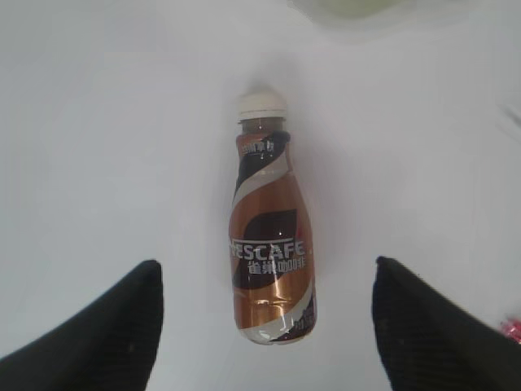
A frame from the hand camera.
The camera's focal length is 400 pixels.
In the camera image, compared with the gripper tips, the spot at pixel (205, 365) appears lower.
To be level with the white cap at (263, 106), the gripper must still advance 162 millimetres.
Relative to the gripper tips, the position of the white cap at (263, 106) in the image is higher.
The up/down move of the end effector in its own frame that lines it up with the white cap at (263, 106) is 25 millimetres up.
